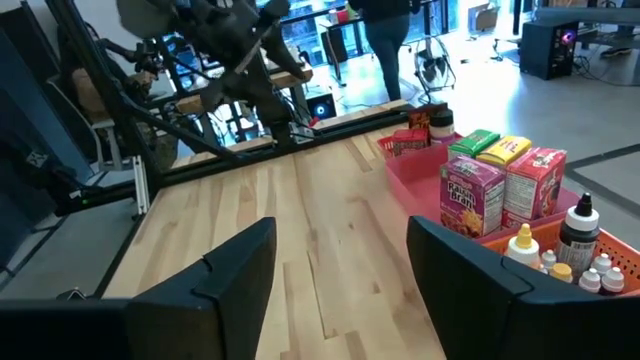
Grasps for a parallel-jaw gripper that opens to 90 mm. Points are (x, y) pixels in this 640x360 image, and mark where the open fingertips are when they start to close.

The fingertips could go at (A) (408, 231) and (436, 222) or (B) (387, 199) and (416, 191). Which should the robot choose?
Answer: B

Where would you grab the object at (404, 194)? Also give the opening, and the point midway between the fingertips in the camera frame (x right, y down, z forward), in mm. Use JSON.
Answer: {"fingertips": [[391, 202], [418, 197]], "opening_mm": 45, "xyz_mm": [145, 37, 543]}

